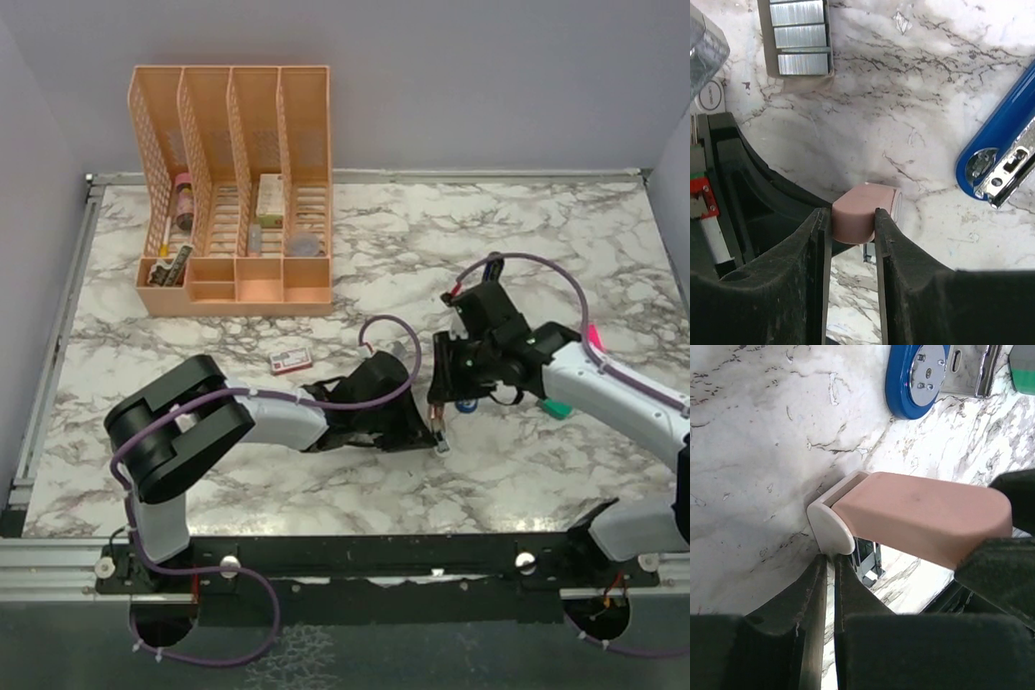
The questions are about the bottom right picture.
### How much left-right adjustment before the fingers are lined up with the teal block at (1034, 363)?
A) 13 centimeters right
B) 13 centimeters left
A)

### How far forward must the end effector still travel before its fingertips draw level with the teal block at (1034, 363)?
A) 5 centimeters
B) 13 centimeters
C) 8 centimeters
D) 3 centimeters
B)

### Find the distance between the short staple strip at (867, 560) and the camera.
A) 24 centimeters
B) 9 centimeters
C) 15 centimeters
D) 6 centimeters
C)

